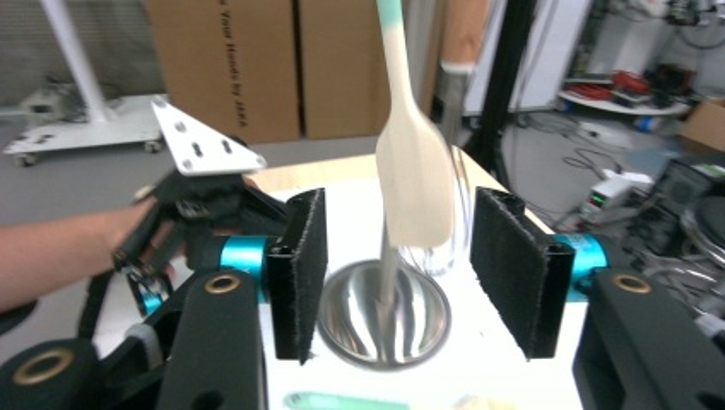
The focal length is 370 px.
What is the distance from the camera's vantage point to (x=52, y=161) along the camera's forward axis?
1.859 metres

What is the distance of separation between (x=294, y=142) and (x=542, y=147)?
4.781ft

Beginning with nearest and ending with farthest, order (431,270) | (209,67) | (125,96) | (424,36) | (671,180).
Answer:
(424,36), (431,270), (671,180), (209,67), (125,96)

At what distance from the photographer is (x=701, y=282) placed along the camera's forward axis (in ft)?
3.839

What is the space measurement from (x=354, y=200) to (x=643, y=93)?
270.4 cm

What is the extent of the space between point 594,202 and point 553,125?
1.073m

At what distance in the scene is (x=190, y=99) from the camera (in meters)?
1.843

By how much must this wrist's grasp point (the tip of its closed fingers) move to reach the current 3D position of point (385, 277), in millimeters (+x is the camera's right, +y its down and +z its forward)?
(15, 69, 271)

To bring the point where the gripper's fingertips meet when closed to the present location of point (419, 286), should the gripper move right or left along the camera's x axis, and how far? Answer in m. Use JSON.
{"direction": "right", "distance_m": 0.057}

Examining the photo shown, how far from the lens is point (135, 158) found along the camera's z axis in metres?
1.904

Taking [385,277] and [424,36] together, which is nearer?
[424,36]

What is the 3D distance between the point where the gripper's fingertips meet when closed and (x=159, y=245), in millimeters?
233

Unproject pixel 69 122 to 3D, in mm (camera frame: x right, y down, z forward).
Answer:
(-1597, -448, 2009)

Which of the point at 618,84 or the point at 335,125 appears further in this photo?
the point at 618,84

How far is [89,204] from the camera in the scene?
1.585m

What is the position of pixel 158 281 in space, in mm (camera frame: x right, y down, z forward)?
(-144, 54, 261)

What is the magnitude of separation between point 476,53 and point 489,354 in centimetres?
29.7

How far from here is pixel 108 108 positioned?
2055mm

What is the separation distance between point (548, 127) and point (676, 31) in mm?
1243

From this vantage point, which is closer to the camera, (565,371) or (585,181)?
(565,371)

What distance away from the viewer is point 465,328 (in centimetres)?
39.4

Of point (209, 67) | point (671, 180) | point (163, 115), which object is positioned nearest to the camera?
point (163, 115)

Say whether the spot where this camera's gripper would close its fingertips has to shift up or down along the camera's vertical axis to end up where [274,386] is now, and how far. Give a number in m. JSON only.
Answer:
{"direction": "down", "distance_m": 0.160}

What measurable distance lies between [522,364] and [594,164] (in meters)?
2.060

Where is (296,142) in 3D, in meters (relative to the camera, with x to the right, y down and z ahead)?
(-0.372, -0.349, 2.110)

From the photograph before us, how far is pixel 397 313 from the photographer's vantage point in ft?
1.296

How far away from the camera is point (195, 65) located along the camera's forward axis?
175.9cm
